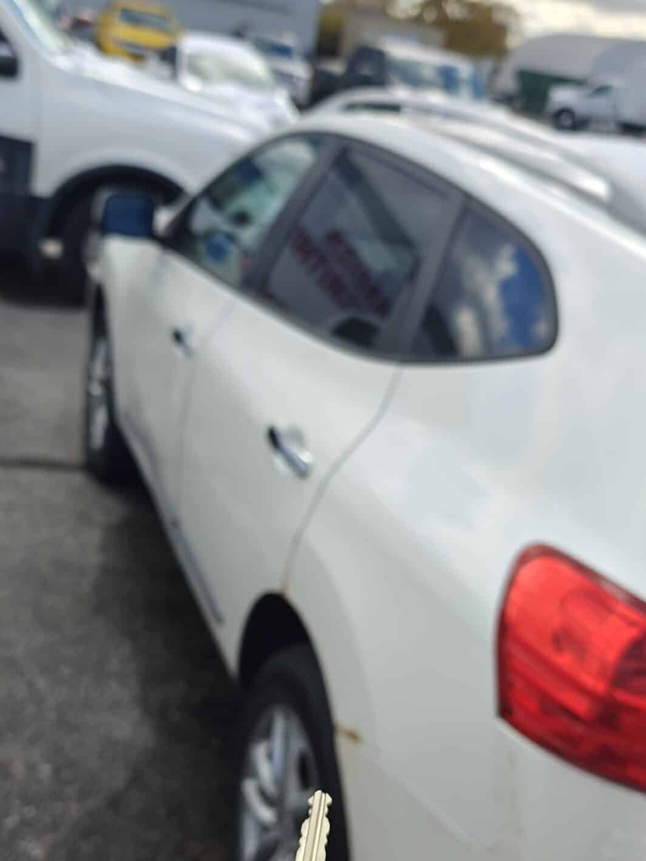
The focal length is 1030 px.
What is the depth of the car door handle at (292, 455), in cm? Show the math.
Opposite edges: (277, 426), (304, 479)
Physical size ~ 11.3 cm
Apparent size = sqrt((304 - 277)**2 + (479 - 426)**2) = 59 px
Distance = focal length * physical size / apparent size = 1030 * 11.3 / 59 = 197.3 cm
